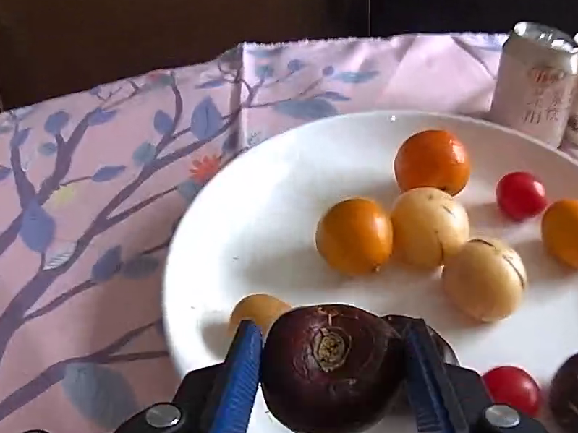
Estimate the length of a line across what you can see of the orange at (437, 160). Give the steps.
Physical span ≈ 4.3 cm
Opposite edges: (395, 157), (469, 164)
Span in pixels = √((469 − 395)² + (164 − 157)²) = 74 px
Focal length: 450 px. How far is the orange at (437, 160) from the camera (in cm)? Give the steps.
Distance = focal length × physical span ÷ span in pixels = 450 × 4.3 ÷ 74 = 26.1 cm
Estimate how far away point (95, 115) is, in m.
0.341
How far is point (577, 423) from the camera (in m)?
0.143
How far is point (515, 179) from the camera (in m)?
0.245
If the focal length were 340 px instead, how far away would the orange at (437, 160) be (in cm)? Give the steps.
Distance = focal length × physical span ÷ span in pixels = 340 × 4.3 ÷ 74 = 19.8 cm
